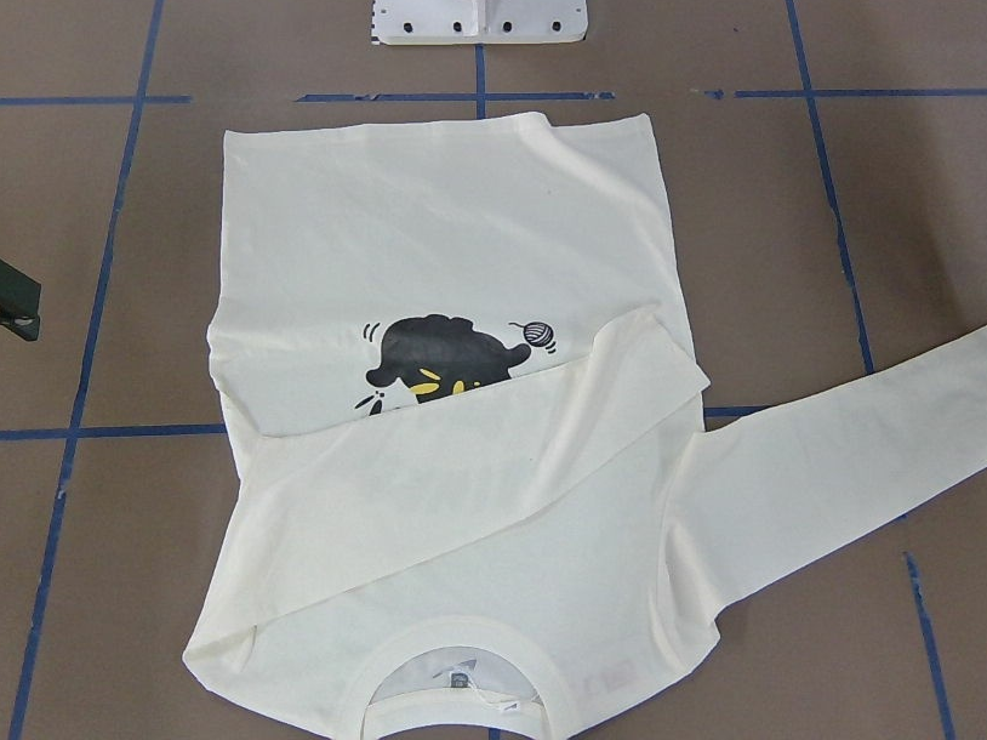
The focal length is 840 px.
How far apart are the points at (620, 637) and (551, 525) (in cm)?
11.6
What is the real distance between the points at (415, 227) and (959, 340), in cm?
59.5
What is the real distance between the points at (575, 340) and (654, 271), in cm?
12.5
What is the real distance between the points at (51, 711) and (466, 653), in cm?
35.3
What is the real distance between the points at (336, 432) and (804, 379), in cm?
47.8
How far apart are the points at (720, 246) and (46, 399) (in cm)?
71.1
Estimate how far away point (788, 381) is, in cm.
86.6
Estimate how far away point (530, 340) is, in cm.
85.6
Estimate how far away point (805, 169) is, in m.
0.97
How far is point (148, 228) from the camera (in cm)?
90.6
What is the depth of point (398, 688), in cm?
72.3
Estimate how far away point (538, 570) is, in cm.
77.5
